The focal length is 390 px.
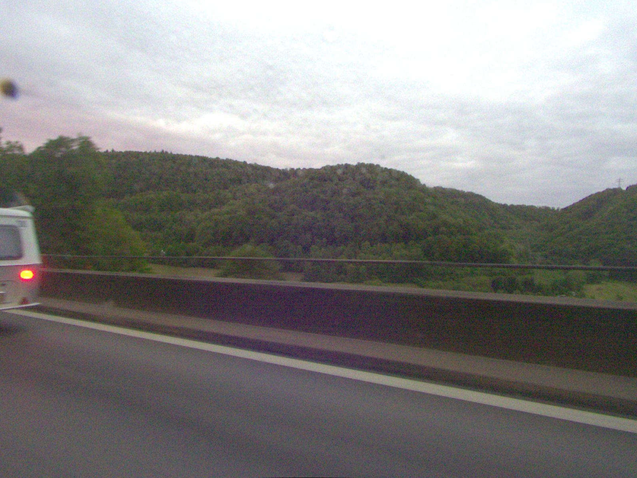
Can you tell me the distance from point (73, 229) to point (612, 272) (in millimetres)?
61910

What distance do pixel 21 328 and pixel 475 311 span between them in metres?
7.80

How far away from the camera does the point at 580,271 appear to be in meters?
4.51

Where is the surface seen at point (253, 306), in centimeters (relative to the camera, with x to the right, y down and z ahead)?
(-111, 111, 659)

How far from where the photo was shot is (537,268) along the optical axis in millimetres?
4743

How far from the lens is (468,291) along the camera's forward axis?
5.20 metres

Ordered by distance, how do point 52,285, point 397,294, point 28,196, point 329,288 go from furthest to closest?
point 28,196 → point 52,285 → point 329,288 → point 397,294

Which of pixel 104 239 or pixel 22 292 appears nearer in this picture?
pixel 22 292

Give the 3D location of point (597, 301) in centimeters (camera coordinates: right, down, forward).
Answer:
(321, 69, 462)

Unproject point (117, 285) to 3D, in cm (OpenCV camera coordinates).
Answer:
(-448, 99, 854)

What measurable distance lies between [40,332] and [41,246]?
4.97ft

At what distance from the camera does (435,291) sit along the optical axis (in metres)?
5.53

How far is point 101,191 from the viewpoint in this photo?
54.0 metres

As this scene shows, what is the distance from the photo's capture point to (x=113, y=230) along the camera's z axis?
66728 millimetres

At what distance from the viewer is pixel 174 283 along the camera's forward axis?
301 inches

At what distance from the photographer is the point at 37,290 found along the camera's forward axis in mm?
6358

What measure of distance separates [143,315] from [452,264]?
585 cm

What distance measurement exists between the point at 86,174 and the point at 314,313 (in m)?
52.5

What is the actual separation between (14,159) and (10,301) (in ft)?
195

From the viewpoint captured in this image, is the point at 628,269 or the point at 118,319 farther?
the point at 118,319

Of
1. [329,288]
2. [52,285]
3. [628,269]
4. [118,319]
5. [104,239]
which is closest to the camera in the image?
[628,269]

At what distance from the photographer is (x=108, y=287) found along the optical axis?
8730 mm

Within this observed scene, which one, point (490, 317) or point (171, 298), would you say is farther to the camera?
point (171, 298)
